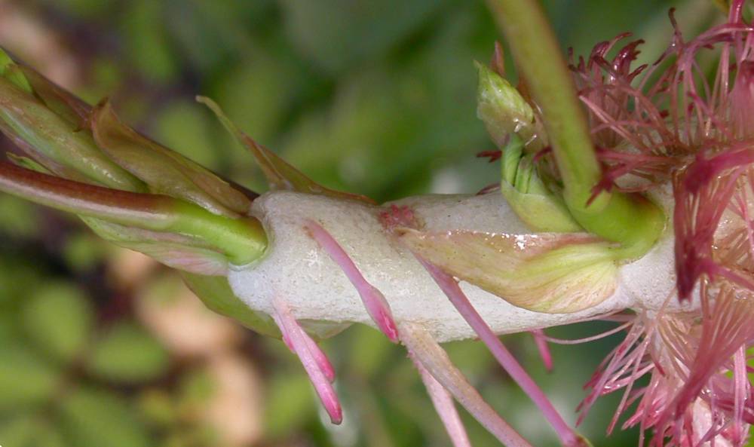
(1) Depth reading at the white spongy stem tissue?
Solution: 16 centimeters.
